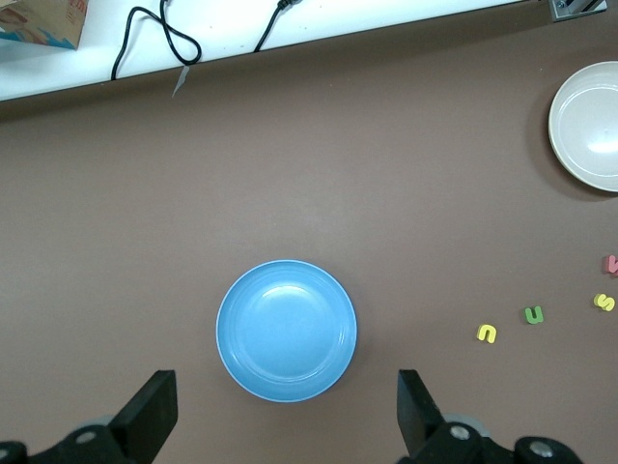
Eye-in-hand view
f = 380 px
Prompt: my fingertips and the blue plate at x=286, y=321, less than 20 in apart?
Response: yes

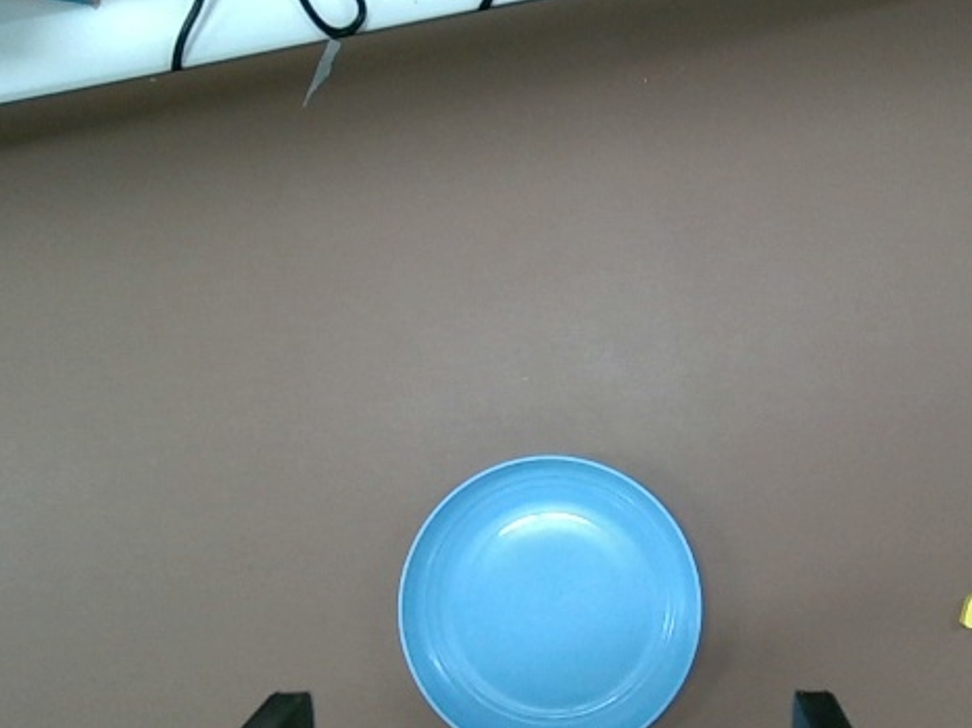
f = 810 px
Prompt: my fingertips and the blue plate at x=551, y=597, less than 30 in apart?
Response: yes

